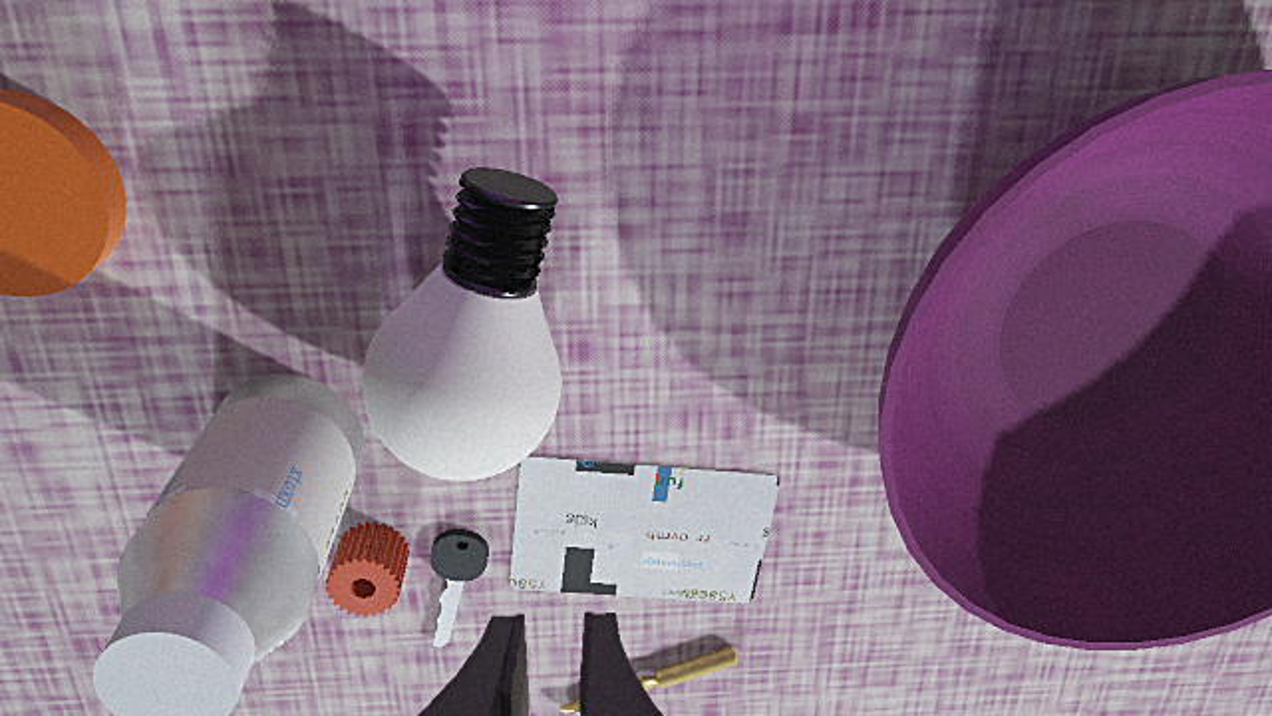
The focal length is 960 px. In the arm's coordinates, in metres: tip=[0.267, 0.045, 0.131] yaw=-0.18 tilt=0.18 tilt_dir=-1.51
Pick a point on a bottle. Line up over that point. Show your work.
Bottle: pixel (231, 549)
Where the gripper would land: (562, 239)
Offset right in the picture ~ -0.079 m
Offset up in the picture ~ -0.046 m
Picture right, in the arm's axes = (cos(yaw), sin(yaw)) = (cos(-0.18), sin(-0.18)) = (0.984, -0.179)
Picture up, in the arm's axes = (-sin(yaw), cos(yaw)) = (0.179, 0.984)
Move = offset right * picture right + offset up * picture up = -0.079 * (0.984, -0.179) + (-0.046) * (0.179, 0.984) = (-0.086, -0.031) m
Goal = tip + move = (0.267, 0.045) + (-0.086, -0.031) = (0.181, 0.014) m
Distance to move = sqrt((-0.086)**2 + (-0.031)**2) = 0.091 m
Lined up before moving (within 0.02 m)? 0.091 >= 0.02, so no
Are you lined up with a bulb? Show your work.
Bulb: pixel (472, 341)
Where the gripper would land: (562, 239)
Offset right in the picture ~ -0.023 m
Offset up in the picture ~ -0.010 m
Picture right, in the arm's axes = (cos(yaw), sin(yaw)) = (cos(-0.18), sin(-0.18)) = (0.984, -0.179)
Picture up, in the arm's axes = (-sin(yaw), cos(yaw)) = (0.179, 0.984)
Move = offset right * picture right + offset up * picture up = -0.023 * (0.984, -0.179) + (-0.010) * (0.179, 0.984) = (-0.024, -0.006) m
Goal = tip + move = (0.267, 0.045) + (-0.024, -0.006) = (0.243, 0.039) m
Distance to move = sqrt((-0.024)**2 + (-0.006)**2) = 0.025 m
Lined up (within 0.02 m)? 0.025 >= 0.02, so no
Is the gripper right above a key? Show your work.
Key: pixel (456, 571)
Where the gripper would land: (562, 239)
Offset right in the picture ~ -0.042 m
Offset up in the picture ~ -0.115 m
Picture right, in the arm's axes = (cos(yaw), sin(yaw)) = (cos(-0.18), sin(-0.18)) = (0.984, -0.179)
Picture up, in the arm's axes = (-sin(yaw), cos(yaw)) = (0.179, 0.984)
Move = offset right * picture right + offset up * picture up = -0.042 * (0.984, -0.179) + (-0.115) * (0.179, 0.984) = (-0.062, -0.106) m
Goal = tip + move = (0.267, 0.045) + (-0.062, -0.106) = (0.205, -0.061) m
Distance to move = sqrt((-0.062)**2 + (-0.106)**2) = 0.123 m
Lined up (within 0.02 m)? 0.123 >= 0.02, so no
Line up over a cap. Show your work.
Cap: pixel (52, 197)
Where the gripper would land: (562, 239)
Offset right in the picture ~ -0.132 m
Offset up in the picture ~ 0.021 m
Picture right, in the arm's axes = (cos(yaw), sin(yaw)) = (cos(-0.18), sin(-0.18)) = (0.984, -0.179)
Picture up, in the arm's axes = (-sin(yaw), cos(yaw)) = (0.179, 0.984)
Move = offset right * picture right + offset up * picture up = -0.132 * (0.984, -0.179) + 0.021 * (0.179, 0.984) = (-0.126, 0.044) m
Goal = tip + move = (0.267, 0.045) + (-0.126, 0.044) = (0.141, 0.089) m
Distance to move = sqrt((-0.126)**2 + 0.044**2) = 0.133 m
Lined up before moving (within 0.02 m)? 0.133 >= 0.02, so no
